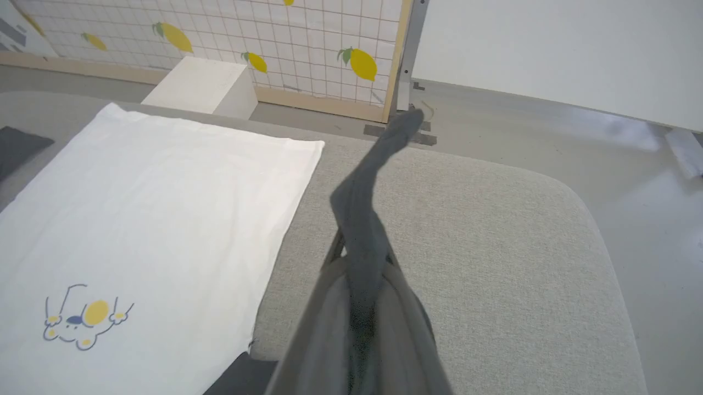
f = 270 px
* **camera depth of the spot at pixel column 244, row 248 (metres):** 0.29
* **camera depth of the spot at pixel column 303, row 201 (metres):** 0.34
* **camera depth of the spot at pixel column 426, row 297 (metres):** 0.28
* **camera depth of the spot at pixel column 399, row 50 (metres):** 0.74
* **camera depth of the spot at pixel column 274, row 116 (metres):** 0.97
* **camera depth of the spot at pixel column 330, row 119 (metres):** 0.96
